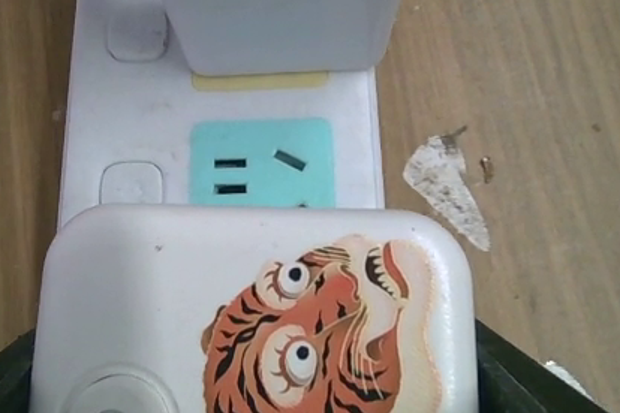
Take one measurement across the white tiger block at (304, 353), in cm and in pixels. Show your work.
Actual size: about 5.6 cm
Edge pixels: (35, 353), (475, 353)
Size in the image = 475 - 35 = 440 px
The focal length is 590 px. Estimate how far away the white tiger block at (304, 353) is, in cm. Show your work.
Depth = focal length * actual size / size in the image = 590 * 5.6 / 440 = 7.5 cm
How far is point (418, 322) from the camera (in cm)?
7.2
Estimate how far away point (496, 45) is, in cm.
17.8
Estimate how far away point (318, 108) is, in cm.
14.4
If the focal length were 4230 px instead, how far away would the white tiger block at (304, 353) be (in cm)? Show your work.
Depth = focal length * actual size / size in the image = 4230 * 5.6 / 440 = 53.8 cm
